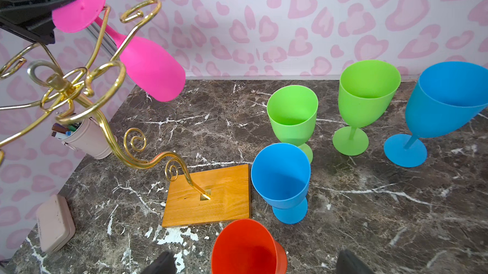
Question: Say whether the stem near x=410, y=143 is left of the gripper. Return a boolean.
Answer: False

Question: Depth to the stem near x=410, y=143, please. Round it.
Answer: 36 centimeters

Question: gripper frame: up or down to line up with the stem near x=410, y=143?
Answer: Down

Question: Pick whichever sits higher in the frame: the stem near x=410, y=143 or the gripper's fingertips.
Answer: The stem near x=410, y=143

